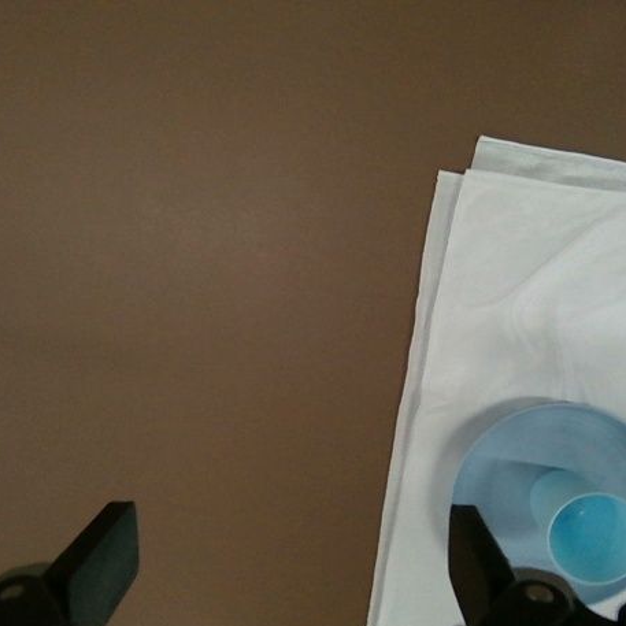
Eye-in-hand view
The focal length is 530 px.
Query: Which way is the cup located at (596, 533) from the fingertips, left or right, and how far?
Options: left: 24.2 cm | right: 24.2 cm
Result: right: 24.2 cm
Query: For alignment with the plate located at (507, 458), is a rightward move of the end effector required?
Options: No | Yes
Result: Yes
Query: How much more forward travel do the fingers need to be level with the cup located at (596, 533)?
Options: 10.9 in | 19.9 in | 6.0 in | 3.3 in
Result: 10.9 in
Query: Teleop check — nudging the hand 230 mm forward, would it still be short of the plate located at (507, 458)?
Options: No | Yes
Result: Yes
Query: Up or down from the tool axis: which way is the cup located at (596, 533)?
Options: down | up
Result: down
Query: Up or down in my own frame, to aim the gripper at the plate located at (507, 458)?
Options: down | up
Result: down
